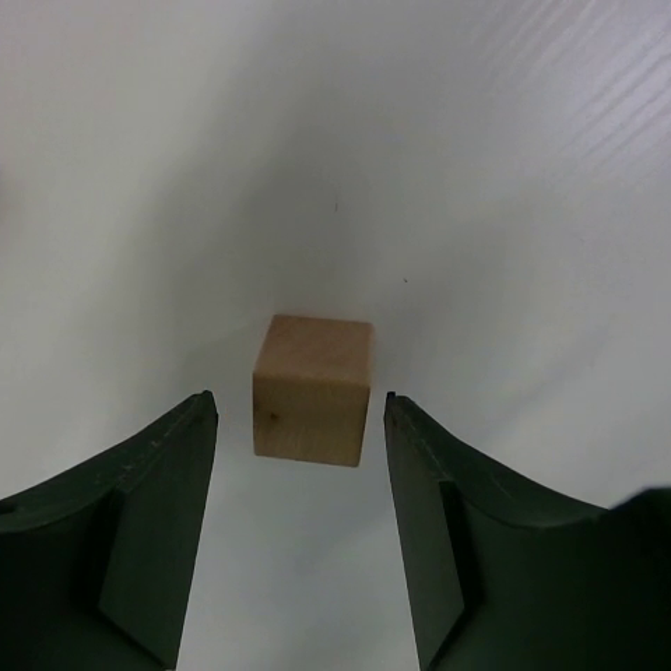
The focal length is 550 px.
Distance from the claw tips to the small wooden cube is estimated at 1.3 cm.
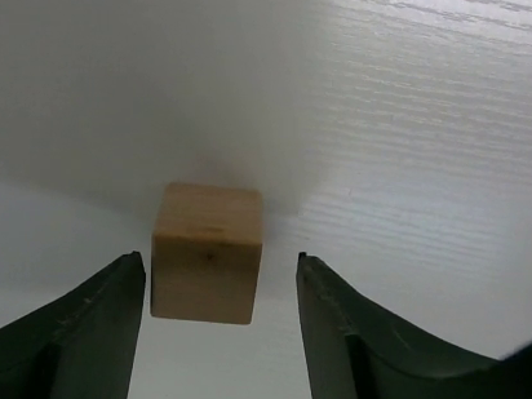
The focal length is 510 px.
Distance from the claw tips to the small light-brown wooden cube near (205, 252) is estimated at 1.9 cm.
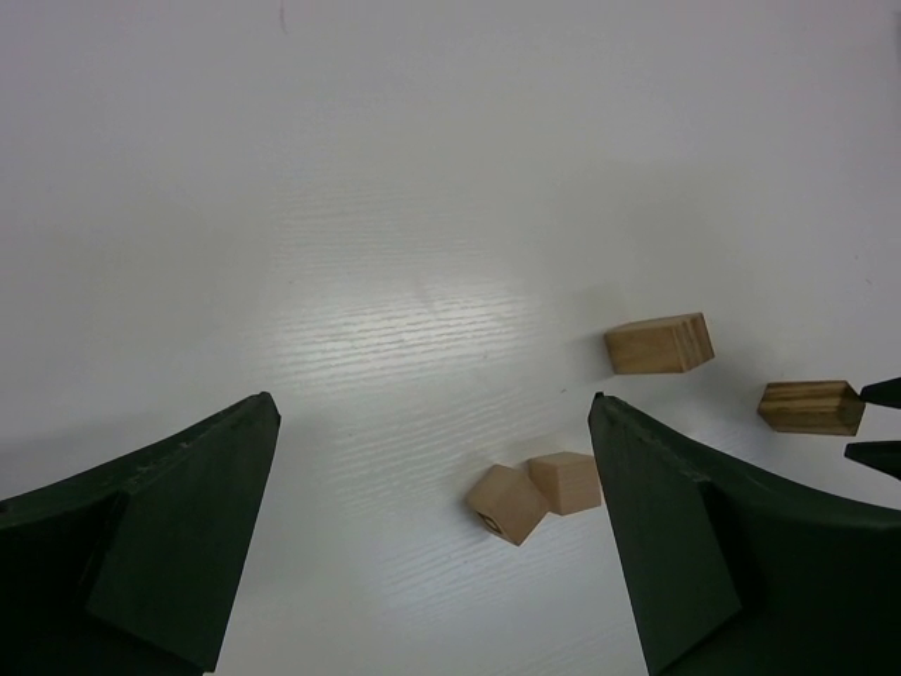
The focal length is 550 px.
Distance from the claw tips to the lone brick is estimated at 22.4 cm.
